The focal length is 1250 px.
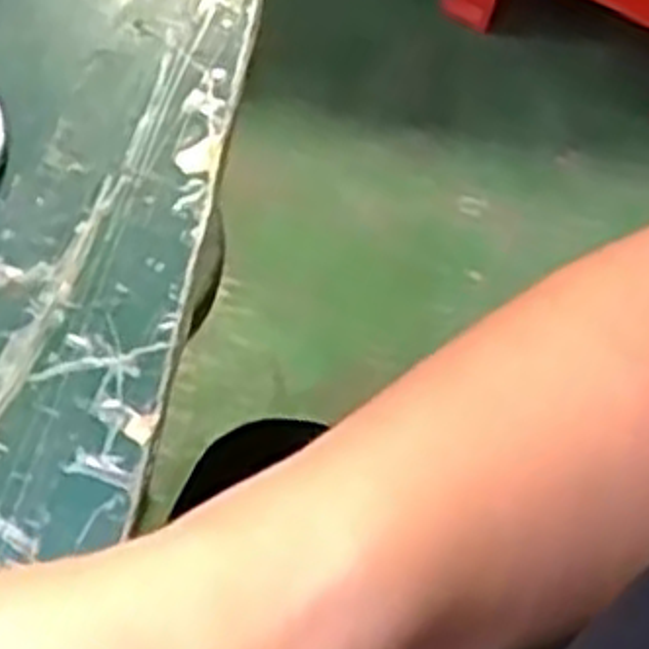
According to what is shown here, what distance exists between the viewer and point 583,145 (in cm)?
144.7

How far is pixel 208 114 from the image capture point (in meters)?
0.45

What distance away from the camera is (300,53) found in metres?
1.46

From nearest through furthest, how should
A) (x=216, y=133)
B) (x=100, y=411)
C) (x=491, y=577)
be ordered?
1. (x=491, y=577)
2. (x=100, y=411)
3. (x=216, y=133)

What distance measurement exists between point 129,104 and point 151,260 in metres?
0.07

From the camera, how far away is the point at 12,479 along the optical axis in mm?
362

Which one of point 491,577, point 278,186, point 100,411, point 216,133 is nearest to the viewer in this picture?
point 491,577

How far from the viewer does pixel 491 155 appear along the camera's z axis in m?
1.46

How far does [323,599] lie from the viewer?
0.22 meters

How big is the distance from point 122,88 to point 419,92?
106.1 centimetres

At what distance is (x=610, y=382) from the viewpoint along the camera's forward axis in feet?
0.94

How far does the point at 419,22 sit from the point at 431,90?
0.11 meters

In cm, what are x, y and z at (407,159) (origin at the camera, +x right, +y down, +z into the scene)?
(9.2, -18.4, 141.7)

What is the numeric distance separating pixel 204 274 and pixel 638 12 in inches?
21.57

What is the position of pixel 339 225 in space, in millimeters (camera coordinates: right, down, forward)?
(15, -103, 1316)

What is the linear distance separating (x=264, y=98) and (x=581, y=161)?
14.02 inches

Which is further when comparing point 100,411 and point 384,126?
point 384,126

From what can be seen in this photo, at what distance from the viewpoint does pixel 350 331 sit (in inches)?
49.81

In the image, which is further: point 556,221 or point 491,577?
point 556,221

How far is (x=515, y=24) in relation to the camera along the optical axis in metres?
1.50

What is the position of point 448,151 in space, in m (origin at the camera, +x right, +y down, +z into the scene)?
(0.140, -0.197, 1.450)

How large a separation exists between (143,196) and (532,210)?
3.180ft
